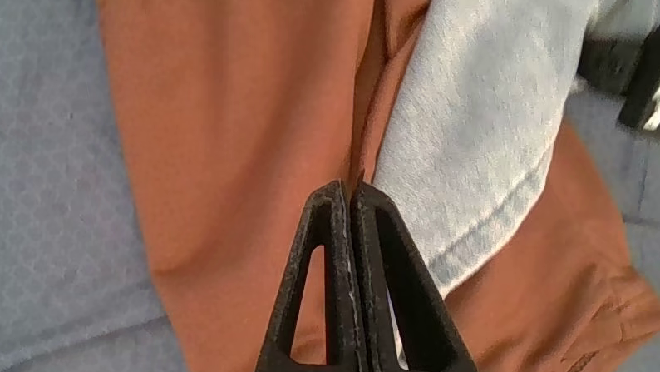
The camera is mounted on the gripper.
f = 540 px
Depth reading at pixel (464, 145)? Report lengths in inches. Round it.
9
Estimate depth: pixel (268, 285). Report lengths in inches. Round it.
9
farther from camera: pixel (562, 137) or pixel (232, 300)?
pixel (562, 137)
